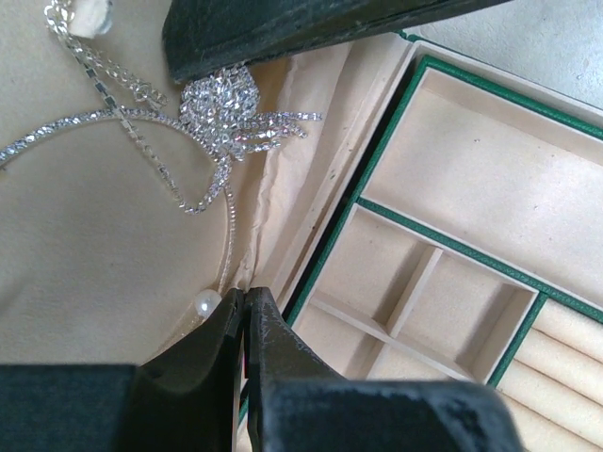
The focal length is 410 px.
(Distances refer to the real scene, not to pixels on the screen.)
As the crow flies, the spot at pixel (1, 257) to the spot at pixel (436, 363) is 17.0 cm.
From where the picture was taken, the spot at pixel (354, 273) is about 19.3 cm away.
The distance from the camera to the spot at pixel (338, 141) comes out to 17.5 cm.
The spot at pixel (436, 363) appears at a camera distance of 18.4 cm.
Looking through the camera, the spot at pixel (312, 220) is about 17.7 cm away.
